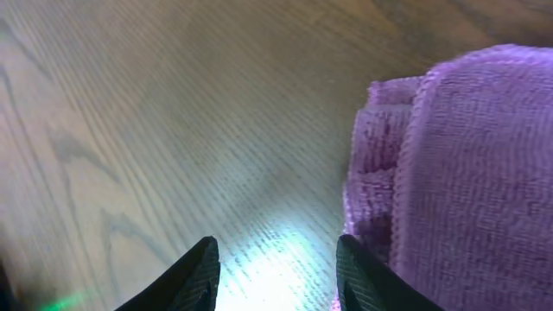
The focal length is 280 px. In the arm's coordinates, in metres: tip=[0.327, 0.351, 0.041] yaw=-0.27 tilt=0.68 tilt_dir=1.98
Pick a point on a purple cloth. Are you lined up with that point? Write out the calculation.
Purple cloth: at (448, 189)
Where the gripper would land, going straight down: (320, 231)
Gap right in the picture ~ 0.055 m
Gap up in the picture ~ 0.022 m
Picture right, in the arm's axes = (cos(yaw), sin(yaw)) = (cos(-0.27), sin(-0.27)) = (0.964, -0.267)
Picture up, in the arm's axes = (-sin(yaw), cos(yaw)) = (0.267, 0.964)
Move = gap right * picture right + gap up * picture up = 0.055 * (0.964, -0.267) + 0.022 * (0.267, 0.964) = (0.059, 0.007) m
Goal = tip + move = (0.327, 0.351) + (0.059, 0.007) = (0.386, 0.358) m
Length of the move = sqrt(0.059**2 + 0.007**2) = 0.059 m
Lined up (within 0.02 m)? 0.059 >= 0.02, so no
